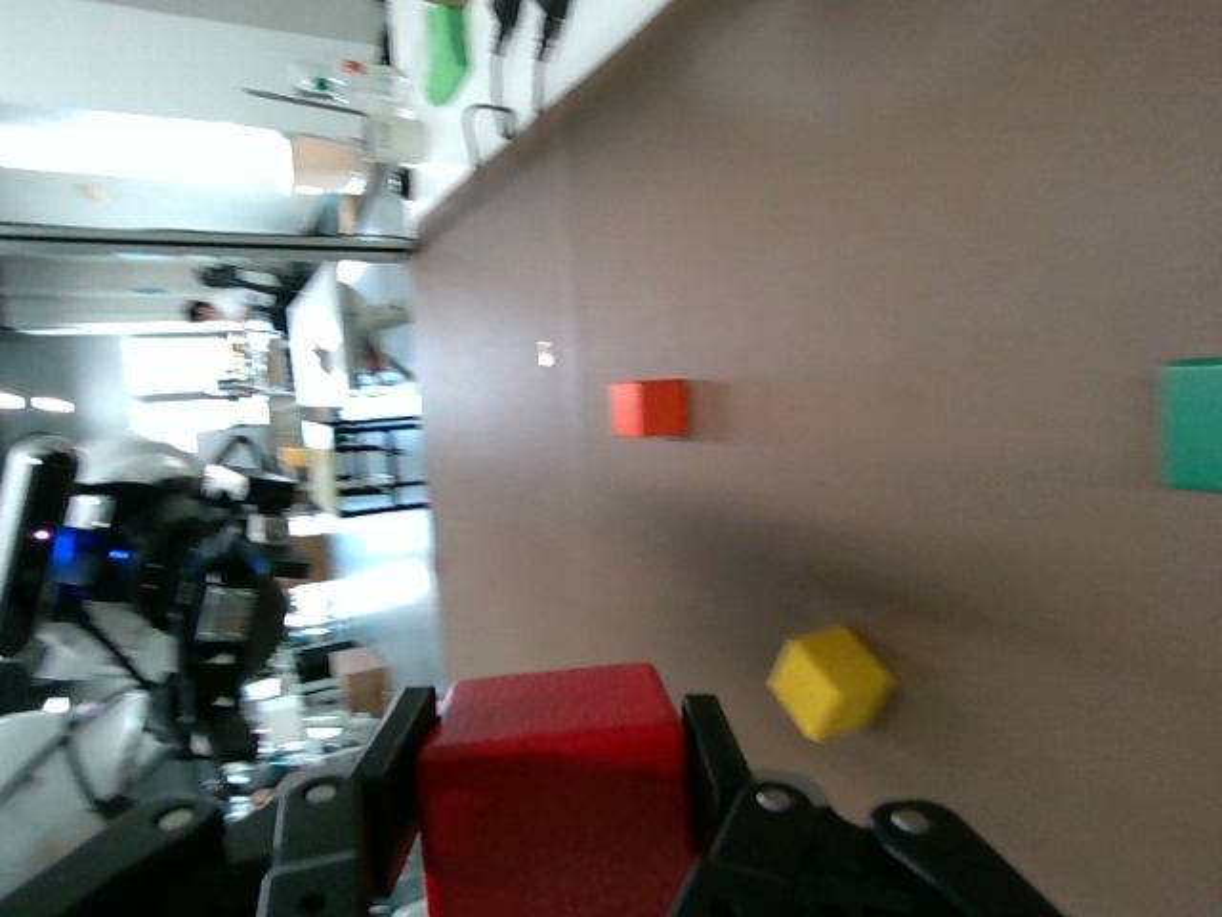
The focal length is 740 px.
If one sentence says the yellow cube located at column 829, row 682 is not left of centre and another says the yellow cube located at column 829, row 682 is not right of centre, which sentence is wrong, the first or the second? the second
If the photo is rotated 180 degrees, on which side of the yellow cube located at column 829, row 682 does the red block located at column 554, row 772 appear, right or left? right
